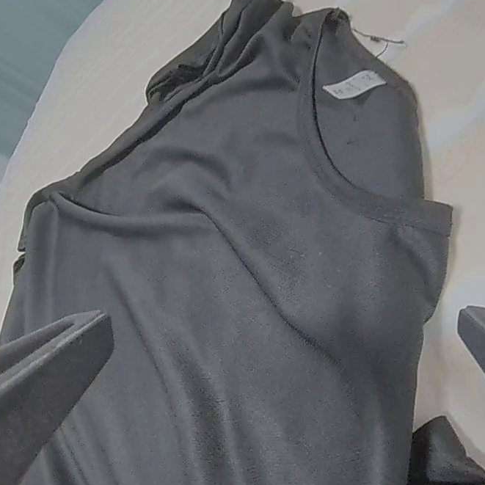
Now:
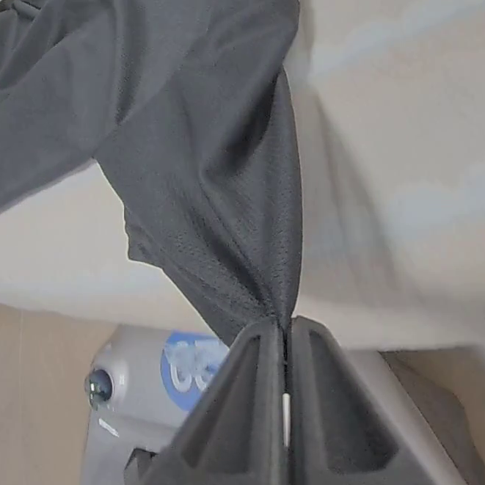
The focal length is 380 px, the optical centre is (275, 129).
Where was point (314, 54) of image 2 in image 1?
[473, 281]
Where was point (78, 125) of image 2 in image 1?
[168, 369]
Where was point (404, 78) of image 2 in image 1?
out of view
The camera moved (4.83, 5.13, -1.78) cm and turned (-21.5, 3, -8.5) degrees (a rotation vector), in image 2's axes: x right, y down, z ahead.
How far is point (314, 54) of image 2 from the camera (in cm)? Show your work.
Same point in image 1: (473, 281)
Lens distortion: too large to triangulate
Estimated depth: about 17.3 cm
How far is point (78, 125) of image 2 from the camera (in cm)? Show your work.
Same point in image 1: (168, 369)
Lens distortion: too large to triangulate
Estimated depth: about 24.7 cm
